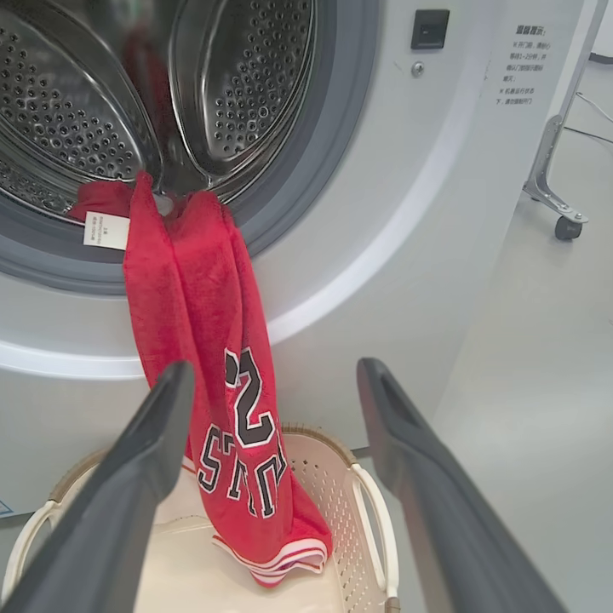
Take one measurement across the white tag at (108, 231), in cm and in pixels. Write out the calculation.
Physical span ≈ 3.1 cm
Endpoints: (84, 227), (127, 234)
Apparent span = √((127 - 84)² + (234 - 227)²) = 44 px
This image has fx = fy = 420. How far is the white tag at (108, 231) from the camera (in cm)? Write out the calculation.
Distance from the camera = focal length × physical span / apparent span = 420 × 3.1 / 44 = 29.6 cm
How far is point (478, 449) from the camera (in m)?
0.549
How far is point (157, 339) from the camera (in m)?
0.318
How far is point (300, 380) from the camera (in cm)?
40.0
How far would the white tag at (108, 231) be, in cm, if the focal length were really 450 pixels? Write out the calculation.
Distance from the camera = focal length × physical span / apparent span = 450 × 3.1 / 44 = 31.7 cm
